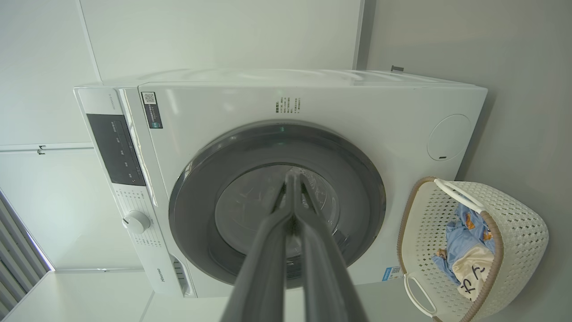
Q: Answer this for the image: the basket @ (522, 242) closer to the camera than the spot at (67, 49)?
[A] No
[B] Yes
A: B
